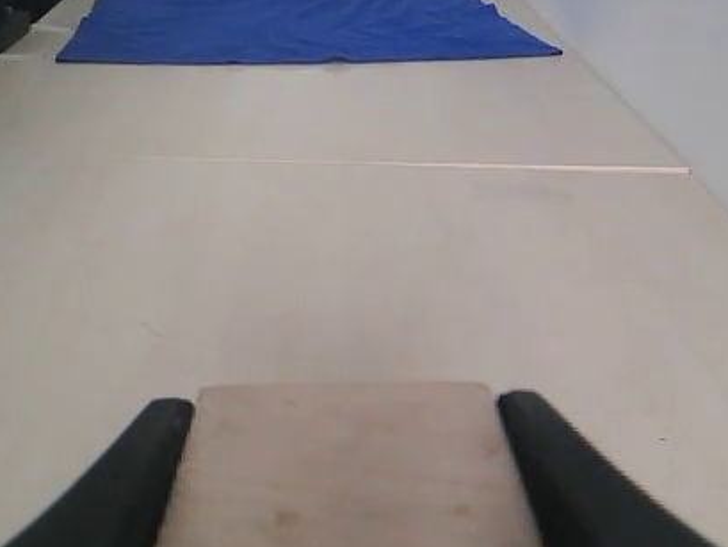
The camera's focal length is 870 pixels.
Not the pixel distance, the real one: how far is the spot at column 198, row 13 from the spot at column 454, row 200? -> Around 0.655 m.
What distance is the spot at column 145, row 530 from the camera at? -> Looks like 0.087 m.
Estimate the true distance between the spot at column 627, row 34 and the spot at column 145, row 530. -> ~0.947 m
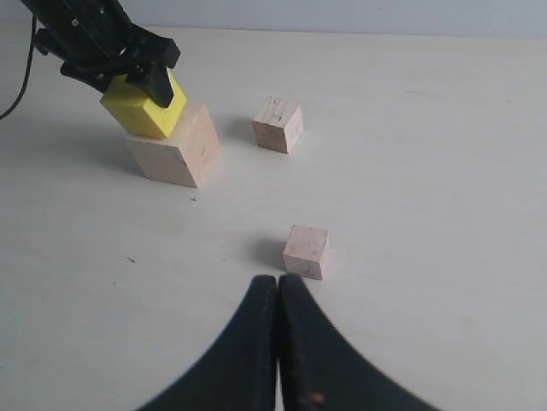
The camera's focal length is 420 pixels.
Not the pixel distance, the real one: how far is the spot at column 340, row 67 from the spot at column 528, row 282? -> Around 0.405 m.
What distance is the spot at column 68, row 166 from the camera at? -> Looks like 0.625 m.
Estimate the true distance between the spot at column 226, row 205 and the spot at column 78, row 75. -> ~0.219 m
